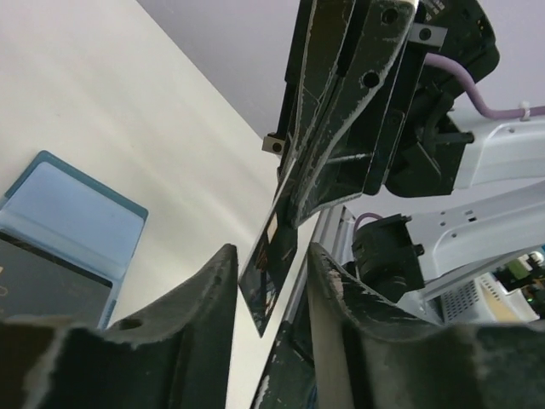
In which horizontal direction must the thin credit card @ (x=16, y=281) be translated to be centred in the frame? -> right
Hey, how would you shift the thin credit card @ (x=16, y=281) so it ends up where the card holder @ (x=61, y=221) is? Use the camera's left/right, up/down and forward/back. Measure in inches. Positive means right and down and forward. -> (0.1, -1.5, 1.8)
